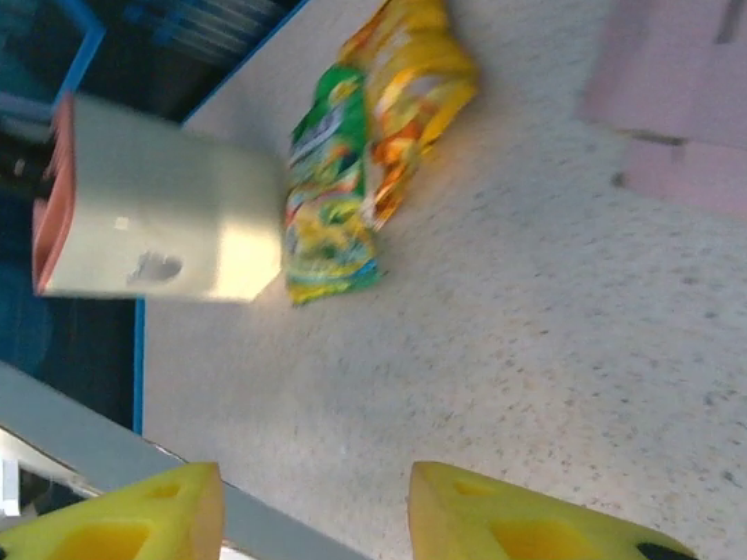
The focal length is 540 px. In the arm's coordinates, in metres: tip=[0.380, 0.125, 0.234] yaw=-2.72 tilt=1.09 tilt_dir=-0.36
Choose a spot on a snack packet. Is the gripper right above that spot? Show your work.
Snack packet: pixel (330, 248)
Where the gripper would land: (746, 436)
Gap right in the image ≈ -0.232 m
Gap up in the image ≈ 0.133 m
Image right, in the arm's axes = (cos(yaw), sin(yaw)) = (cos(-2.72), sin(-2.72)) = (-0.912, -0.409)
Image up, in the arm's axes = (-sin(yaw), cos(yaw)) = (0.409, -0.912)
Move = gap right · image right + gap up · image up = -0.232 · (-0.912, -0.409) + 0.133 · (0.409, -0.912) = (0.266, -0.026) m
New position = tip + move = (0.380, 0.125) + (0.266, -0.026) = (0.646, 0.099) m
Length of the move = √(0.266² + (-0.026)²) = 0.267 m
Lined up (within 0.02 m)? 0.267 ≥ 0.02, so no
